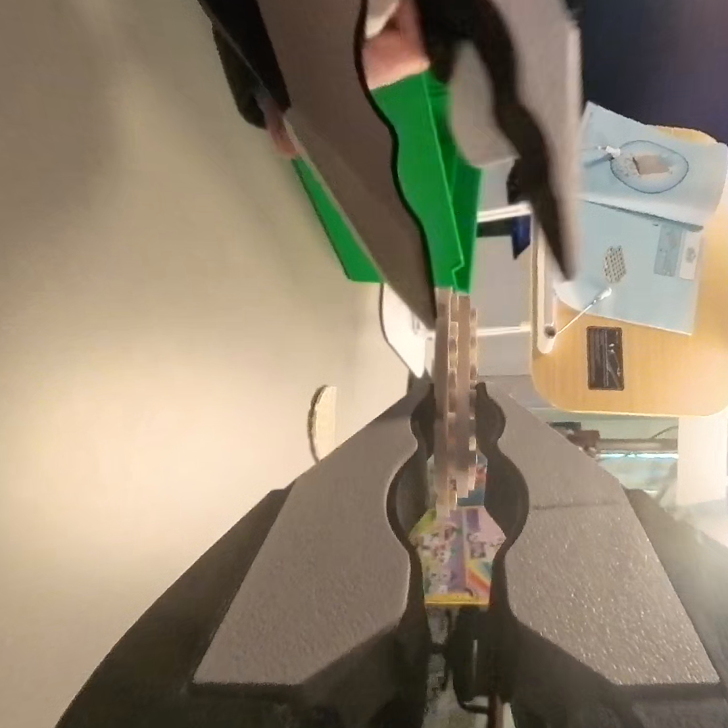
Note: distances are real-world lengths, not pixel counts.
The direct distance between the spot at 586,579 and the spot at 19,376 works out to 19.2 centimetres.
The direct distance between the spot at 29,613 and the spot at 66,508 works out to 3.6 centimetres.
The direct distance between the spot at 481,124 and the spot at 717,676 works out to 17.5 centimetres.
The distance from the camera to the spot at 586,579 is 6.9 centimetres.
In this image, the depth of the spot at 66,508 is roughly 20.7 centimetres.
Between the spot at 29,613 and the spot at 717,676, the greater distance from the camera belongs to the spot at 29,613.
